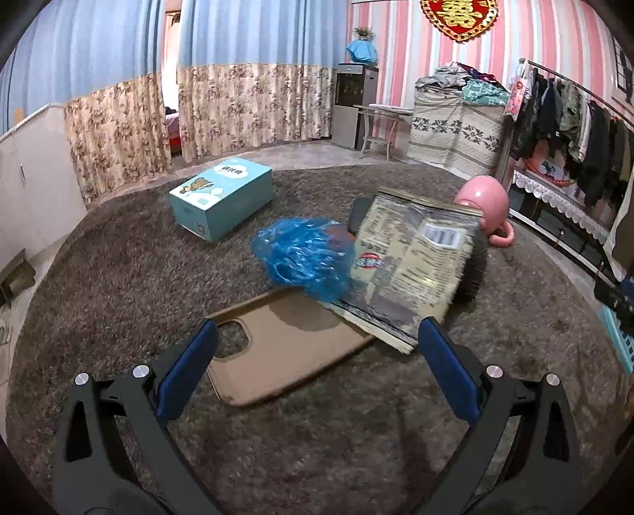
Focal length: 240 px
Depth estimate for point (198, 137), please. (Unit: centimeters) 189.4cm
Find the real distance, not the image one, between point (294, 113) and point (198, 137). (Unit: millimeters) 1090mm
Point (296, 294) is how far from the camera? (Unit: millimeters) 198mm
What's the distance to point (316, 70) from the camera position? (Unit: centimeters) 218.7cm
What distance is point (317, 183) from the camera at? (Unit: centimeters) 34.4cm
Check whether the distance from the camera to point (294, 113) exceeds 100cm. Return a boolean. True
